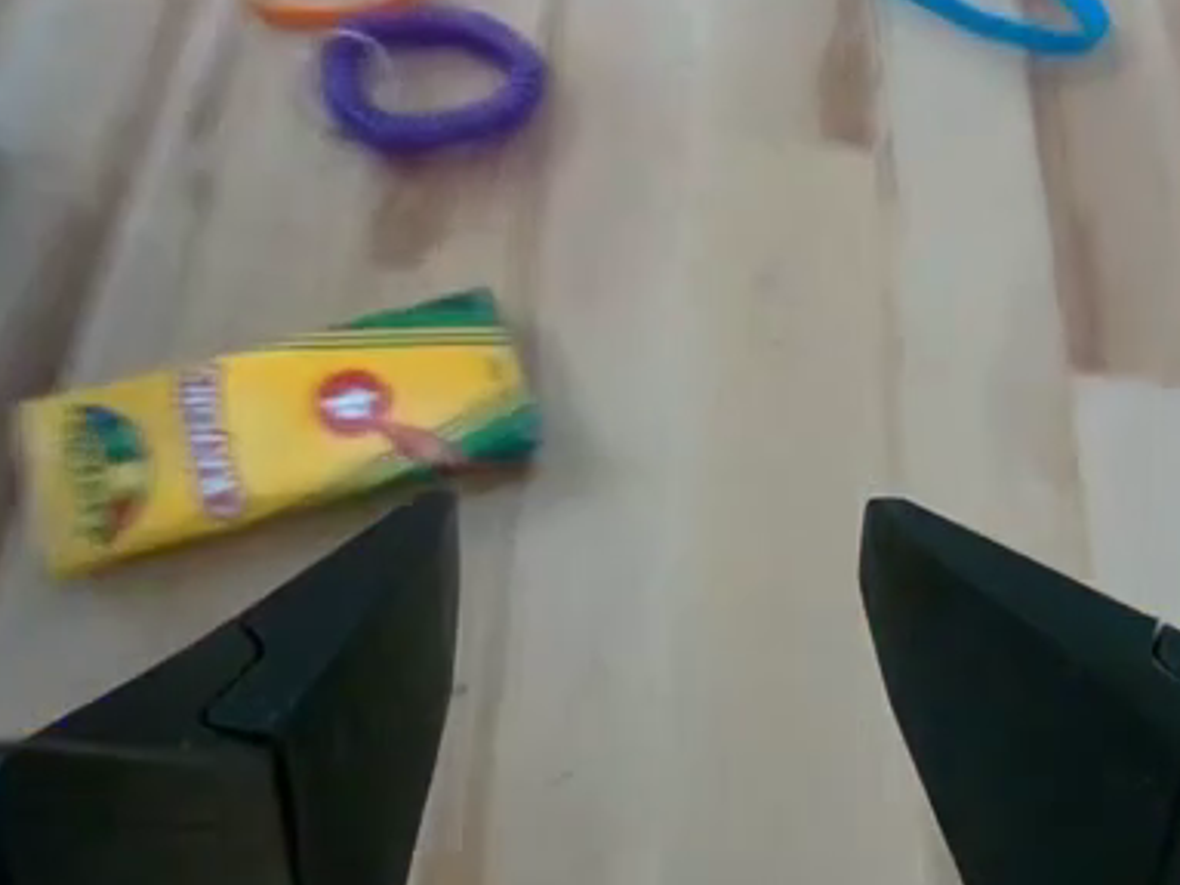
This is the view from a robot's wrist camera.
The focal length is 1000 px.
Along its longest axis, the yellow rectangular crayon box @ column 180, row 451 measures 9.6 cm.
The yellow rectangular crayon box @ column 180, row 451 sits 18.7 cm from the camera.
